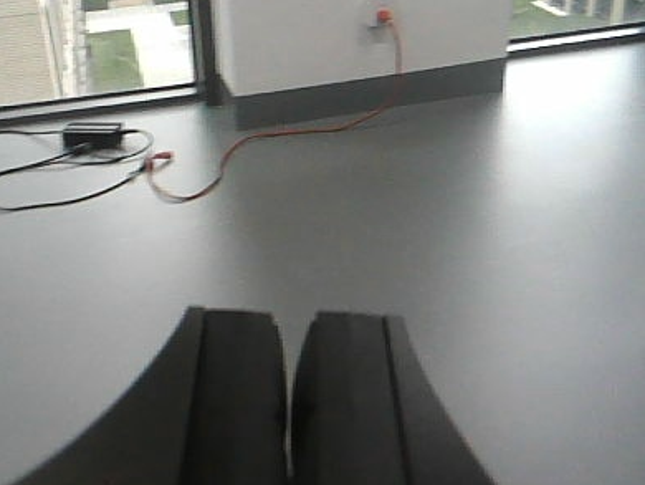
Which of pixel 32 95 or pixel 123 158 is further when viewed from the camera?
pixel 32 95

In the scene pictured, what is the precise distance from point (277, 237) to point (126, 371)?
1.778 ft

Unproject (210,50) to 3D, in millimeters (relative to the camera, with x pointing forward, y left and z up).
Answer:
(2693, 373, 647)

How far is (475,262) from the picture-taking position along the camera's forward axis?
1.792 metres

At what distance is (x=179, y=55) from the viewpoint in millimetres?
2822

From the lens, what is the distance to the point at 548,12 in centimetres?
293.1

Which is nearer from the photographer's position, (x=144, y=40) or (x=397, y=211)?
(x=397, y=211)

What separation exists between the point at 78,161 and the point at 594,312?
1.474 metres

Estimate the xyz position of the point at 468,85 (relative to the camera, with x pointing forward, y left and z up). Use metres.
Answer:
(2.691, -0.482, 0.519)

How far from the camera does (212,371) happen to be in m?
0.111

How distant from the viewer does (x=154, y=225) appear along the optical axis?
198.9cm

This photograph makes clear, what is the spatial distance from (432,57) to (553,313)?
4.078ft

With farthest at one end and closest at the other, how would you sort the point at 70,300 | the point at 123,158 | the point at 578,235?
the point at 123,158
the point at 578,235
the point at 70,300

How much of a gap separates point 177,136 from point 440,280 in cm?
108.7

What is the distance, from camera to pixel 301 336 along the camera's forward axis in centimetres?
158.1

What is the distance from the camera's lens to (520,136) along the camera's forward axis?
2.363m

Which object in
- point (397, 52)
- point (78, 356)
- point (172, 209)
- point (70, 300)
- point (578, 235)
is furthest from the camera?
point (397, 52)

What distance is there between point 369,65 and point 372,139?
319mm

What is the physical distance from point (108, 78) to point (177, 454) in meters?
2.871

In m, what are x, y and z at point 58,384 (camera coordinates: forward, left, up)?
(1.480, 0.479, -0.259)

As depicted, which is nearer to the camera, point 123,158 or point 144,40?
point 123,158

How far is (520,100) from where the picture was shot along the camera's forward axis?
8.560 feet

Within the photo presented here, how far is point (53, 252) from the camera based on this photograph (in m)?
1.892
